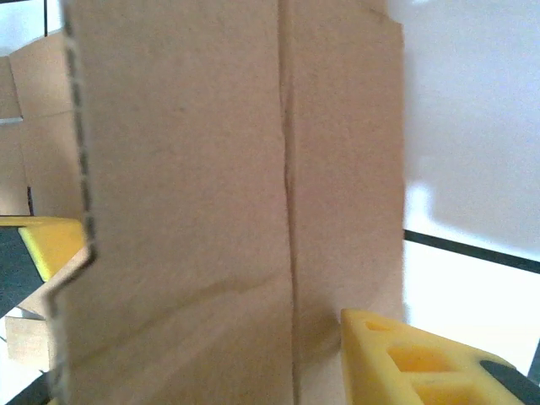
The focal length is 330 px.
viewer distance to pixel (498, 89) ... 4.1 inches.
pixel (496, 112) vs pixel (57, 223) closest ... Pixel (496, 112).
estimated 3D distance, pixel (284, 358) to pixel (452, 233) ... 2.9 inches.
